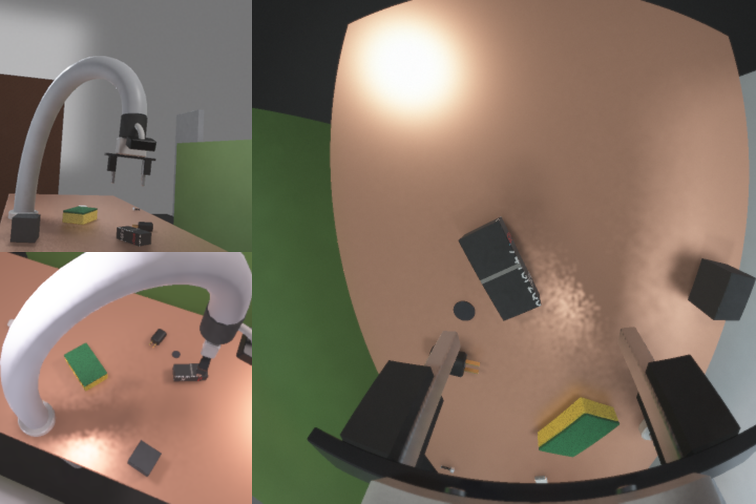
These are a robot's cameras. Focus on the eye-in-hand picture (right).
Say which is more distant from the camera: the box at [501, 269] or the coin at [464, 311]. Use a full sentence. Seen from the camera, of the box at [501, 269] and the coin at [464, 311] the further one is the coin.
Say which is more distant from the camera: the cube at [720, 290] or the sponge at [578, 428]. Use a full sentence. Seen from the camera, of the cube at [720, 290] and the sponge at [578, 428] the further one is the sponge.
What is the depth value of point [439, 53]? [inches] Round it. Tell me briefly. The distance between the lens and point [439, 53] is 7 in.
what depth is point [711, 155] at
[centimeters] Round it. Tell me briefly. Looking through the camera, point [711, 155] is about 19 cm away.
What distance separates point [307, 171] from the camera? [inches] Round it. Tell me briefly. The camera sees point [307, 171] at a depth of 19 in.
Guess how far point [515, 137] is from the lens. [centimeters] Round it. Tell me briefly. From the lens, point [515, 137] is about 20 cm away.
